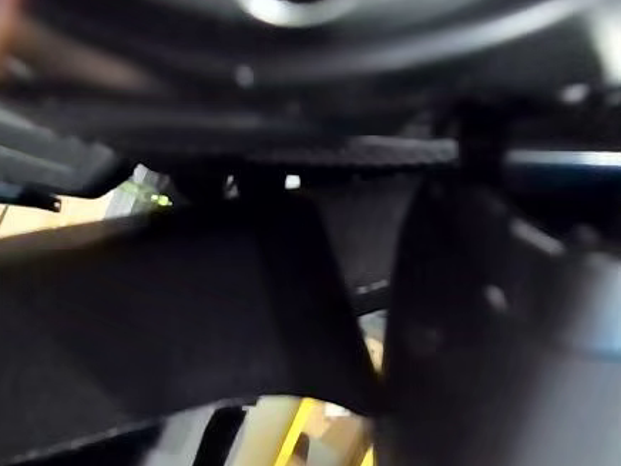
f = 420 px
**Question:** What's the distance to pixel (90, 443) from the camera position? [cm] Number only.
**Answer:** 5.5

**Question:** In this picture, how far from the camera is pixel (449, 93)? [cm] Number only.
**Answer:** 5.1

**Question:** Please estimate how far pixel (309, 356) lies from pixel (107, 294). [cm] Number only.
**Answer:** 3.6

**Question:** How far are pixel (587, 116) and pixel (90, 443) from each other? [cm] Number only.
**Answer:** 7.4

